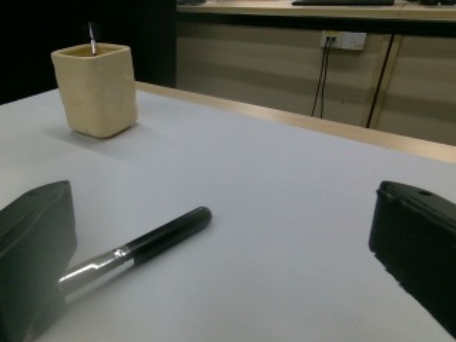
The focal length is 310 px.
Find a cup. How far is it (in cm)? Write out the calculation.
Location: (96, 89)
Edges: (62, 98), (135, 83)
Span in the image = √((135 − 62)² + (98 − 83)²) = 75 px
Real span ≈ 9.7 cm
Depth = focal length × real span ÷ span in the image = 310 × 9.7 ÷ 75 = 40.1 cm
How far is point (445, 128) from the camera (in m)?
1.227
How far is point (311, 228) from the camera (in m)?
0.258
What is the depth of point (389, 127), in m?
1.335
